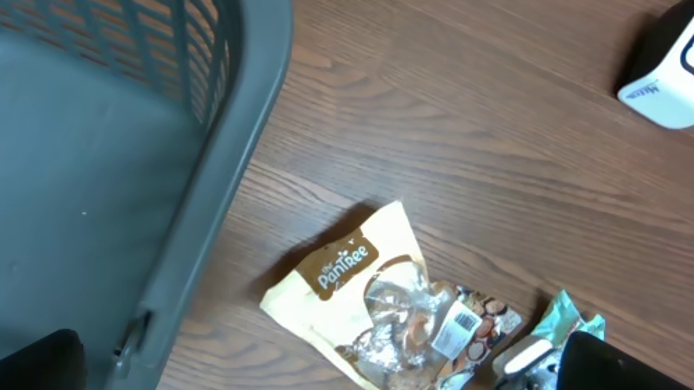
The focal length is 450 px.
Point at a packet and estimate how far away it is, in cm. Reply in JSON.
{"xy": [404, 329], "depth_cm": 42.0}
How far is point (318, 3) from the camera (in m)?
0.454
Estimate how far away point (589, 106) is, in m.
0.498
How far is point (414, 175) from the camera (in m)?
0.459
